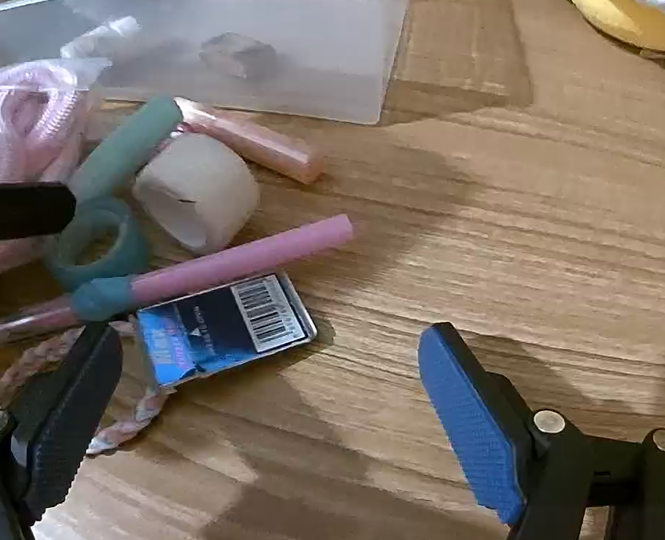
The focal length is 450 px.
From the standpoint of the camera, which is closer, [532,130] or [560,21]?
[532,130]

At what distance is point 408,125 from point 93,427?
0.571 ft

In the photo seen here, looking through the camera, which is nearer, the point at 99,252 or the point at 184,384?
the point at 184,384

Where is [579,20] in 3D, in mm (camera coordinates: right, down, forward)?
(194, -176, 264)

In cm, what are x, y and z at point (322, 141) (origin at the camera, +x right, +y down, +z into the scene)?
(-0.4, -5.6, 19.3)

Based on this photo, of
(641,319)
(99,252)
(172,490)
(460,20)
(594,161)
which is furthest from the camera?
(460,20)

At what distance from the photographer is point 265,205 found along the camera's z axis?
17.2cm

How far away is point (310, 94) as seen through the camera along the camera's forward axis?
0.623 feet

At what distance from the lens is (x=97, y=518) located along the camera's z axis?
4.14 inches

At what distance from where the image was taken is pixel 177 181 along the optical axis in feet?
0.44

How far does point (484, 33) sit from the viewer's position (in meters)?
0.25

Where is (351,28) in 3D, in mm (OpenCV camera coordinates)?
(10, -92, 156)

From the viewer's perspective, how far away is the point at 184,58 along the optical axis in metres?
0.19

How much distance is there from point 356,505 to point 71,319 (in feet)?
0.35

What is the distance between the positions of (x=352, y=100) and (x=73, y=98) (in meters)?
0.12

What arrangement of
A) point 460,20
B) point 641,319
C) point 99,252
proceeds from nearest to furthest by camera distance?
1. point 641,319
2. point 99,252
3. point 460,20

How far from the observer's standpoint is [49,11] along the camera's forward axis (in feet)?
0.55

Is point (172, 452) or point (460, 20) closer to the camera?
point (172, 452)

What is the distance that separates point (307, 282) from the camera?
0.15m

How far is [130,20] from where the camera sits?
0.556 ft

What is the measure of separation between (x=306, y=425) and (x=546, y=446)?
2.79 inches

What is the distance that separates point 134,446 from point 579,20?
1.221ft
